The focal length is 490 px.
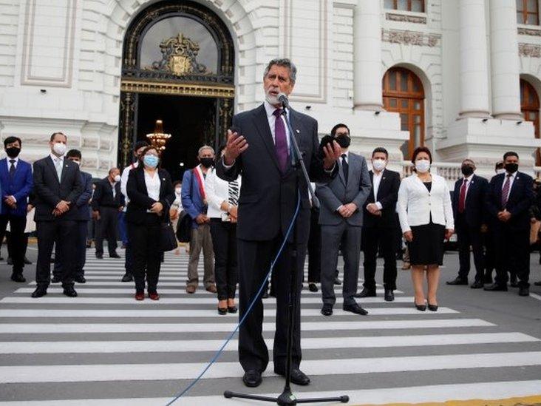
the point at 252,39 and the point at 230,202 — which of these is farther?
the point at 252,39

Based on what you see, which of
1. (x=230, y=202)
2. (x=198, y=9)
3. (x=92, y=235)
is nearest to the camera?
(x=230, y=202)

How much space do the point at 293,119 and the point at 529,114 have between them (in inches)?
997

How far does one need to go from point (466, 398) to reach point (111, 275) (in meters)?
7.84

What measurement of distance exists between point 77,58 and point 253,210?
51.9 feet

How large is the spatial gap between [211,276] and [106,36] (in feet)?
43.7

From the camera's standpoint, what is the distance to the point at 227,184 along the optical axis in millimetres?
6912

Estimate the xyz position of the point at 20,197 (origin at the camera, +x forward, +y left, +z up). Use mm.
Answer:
(8976, 4562, 94)

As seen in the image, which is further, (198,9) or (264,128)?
(198,9)

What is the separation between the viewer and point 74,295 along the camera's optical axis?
7.35 m

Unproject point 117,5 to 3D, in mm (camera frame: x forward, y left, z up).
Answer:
(18456, 5725, 7406)

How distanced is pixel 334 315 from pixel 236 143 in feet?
12.6

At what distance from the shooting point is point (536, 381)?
395 cm

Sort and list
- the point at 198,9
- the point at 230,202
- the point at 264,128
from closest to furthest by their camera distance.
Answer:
1. the point at 264,128
2. the point at 230,202
3. the point at 198,9

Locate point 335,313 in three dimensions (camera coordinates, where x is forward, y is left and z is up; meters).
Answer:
(6.67, -0.89, -1.50)

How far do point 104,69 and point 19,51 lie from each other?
9.14 ft

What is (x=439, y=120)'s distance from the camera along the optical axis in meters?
23.4

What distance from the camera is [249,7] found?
62.2 ft

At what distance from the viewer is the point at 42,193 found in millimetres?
7335

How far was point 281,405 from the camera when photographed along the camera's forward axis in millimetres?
3232

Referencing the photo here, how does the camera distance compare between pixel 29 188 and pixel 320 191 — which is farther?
pixel 29 188

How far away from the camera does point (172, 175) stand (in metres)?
33.1

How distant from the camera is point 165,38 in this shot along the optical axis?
1953 cm
